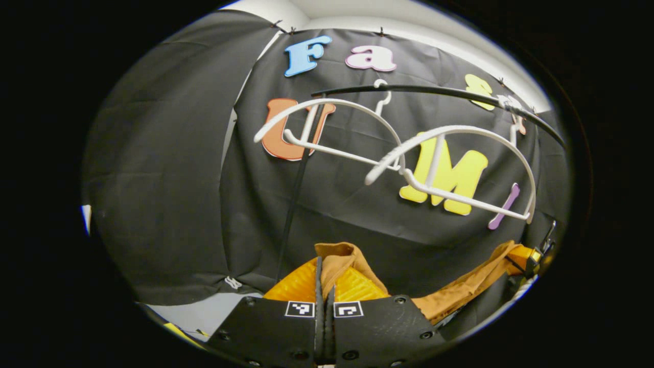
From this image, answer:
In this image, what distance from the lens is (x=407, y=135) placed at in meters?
0.501

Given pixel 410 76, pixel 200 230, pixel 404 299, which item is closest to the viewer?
pixel 404 299

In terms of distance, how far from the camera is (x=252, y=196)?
0.676 metres

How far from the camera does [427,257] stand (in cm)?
51.2

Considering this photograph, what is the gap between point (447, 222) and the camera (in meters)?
0.475

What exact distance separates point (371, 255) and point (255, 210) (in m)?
0.548

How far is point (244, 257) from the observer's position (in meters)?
0.744

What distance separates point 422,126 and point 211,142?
2.698ft

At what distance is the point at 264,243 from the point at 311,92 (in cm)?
81.3

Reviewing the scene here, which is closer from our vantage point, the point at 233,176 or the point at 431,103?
the point at 431,103

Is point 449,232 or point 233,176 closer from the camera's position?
point 449,232

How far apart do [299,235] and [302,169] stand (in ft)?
1.185

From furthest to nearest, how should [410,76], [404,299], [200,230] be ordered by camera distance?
1. [200,230]
2. [410,76]
3. [404,299]

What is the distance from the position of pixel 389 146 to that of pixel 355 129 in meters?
0.141

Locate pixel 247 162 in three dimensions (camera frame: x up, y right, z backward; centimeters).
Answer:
(12.8, -33.8, -63.3)

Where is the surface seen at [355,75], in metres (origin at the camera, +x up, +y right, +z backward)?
(0.504, 0.113, -0.488)

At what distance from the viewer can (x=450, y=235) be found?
1.553 ft

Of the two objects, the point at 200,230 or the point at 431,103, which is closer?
the point at 431,103

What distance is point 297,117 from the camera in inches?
22.20

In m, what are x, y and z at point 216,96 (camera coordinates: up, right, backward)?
(0.429, -0.452, -0.454)

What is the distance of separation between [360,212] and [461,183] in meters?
0.410

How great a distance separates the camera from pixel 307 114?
553 millimetres

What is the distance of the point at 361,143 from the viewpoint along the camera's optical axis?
1.809 ft
